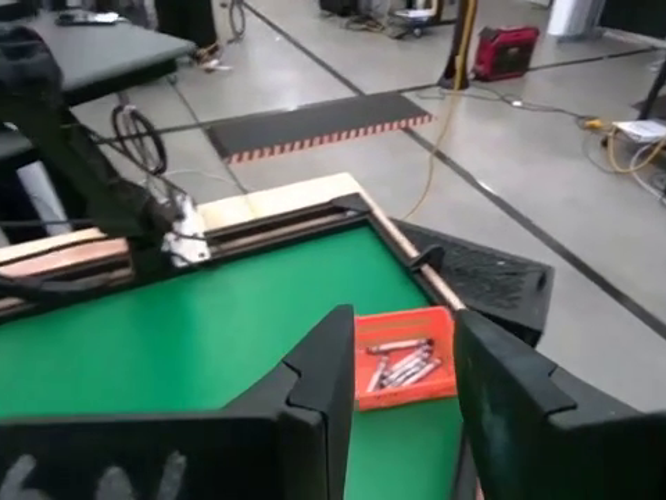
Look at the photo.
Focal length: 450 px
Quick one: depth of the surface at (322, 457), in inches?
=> Around 2.5 in.
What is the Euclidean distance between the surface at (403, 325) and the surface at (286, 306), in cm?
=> Straight line: 18.0 cm.
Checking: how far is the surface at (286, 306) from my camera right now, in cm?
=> Close to 67.2 cm.
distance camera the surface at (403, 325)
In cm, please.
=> Maybe 59.6 cm.
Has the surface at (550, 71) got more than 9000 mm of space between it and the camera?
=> No.
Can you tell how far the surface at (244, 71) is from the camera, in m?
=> Roughly 3.548 m.
